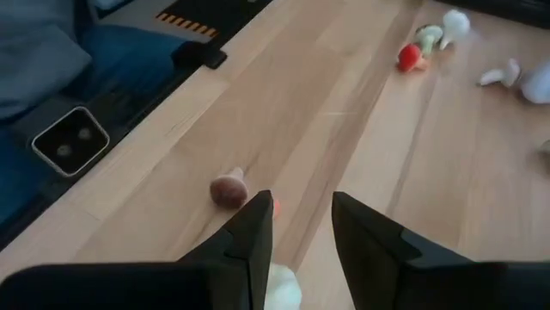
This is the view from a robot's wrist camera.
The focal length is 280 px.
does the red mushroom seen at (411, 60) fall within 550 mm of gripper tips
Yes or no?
yes
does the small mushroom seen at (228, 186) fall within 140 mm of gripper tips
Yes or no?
yes
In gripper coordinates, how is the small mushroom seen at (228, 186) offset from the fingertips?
left: 45 mm / down: 32 mm / forward: 78 mm
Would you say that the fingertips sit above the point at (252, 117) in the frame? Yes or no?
no
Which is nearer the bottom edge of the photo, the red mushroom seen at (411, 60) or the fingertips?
the fingertips
